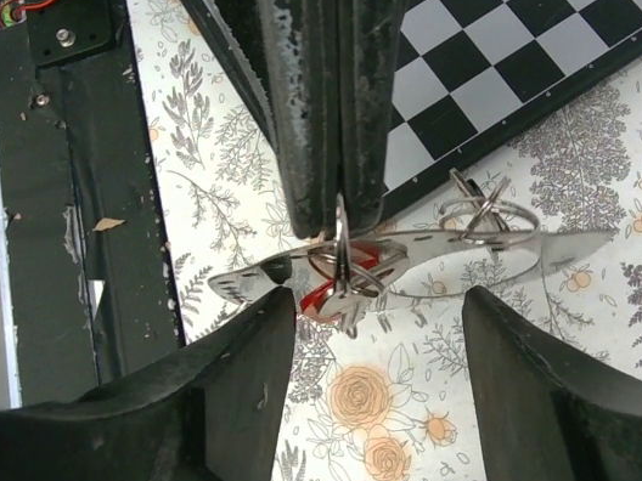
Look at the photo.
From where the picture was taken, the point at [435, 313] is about 34 centimeters away.
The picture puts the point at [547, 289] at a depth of 33 centimeters.
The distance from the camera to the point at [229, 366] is 9 centimeters.
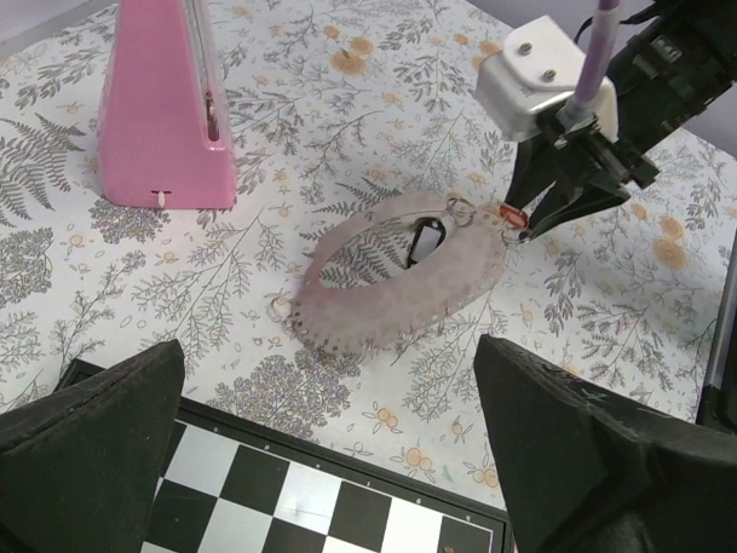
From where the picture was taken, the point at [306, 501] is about 32 centimeters away.
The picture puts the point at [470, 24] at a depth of 70 centimeters.
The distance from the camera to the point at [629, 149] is 29 centimeters.
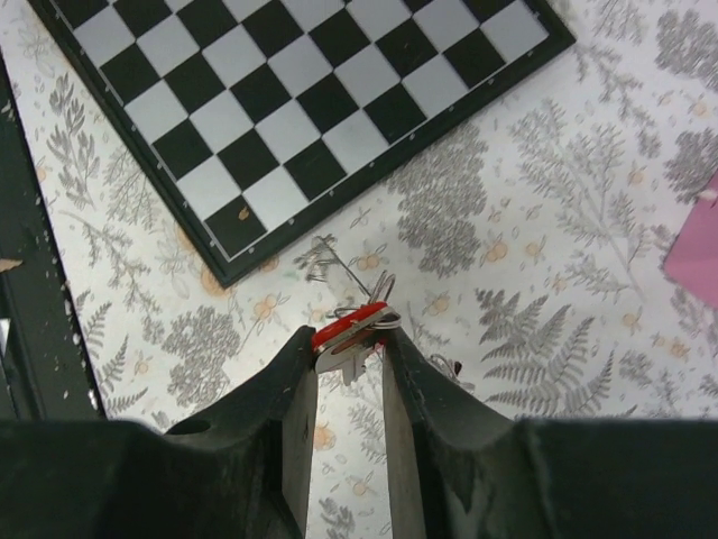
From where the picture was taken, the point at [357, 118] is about 35 centimeters away.
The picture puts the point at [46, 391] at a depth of 37 centimeters.
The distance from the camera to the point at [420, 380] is 10 centimeters.
